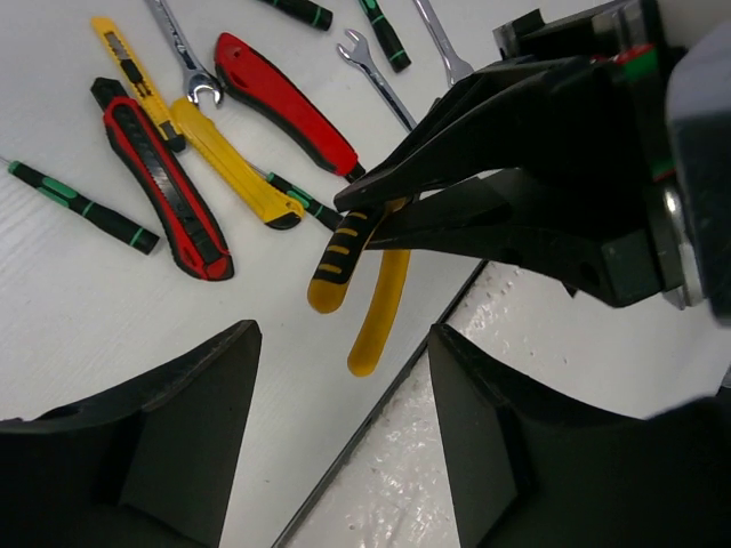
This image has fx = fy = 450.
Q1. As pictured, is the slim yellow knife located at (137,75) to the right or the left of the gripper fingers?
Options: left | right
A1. left

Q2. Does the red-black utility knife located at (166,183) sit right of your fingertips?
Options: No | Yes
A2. No

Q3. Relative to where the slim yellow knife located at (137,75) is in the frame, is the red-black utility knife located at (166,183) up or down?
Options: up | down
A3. down

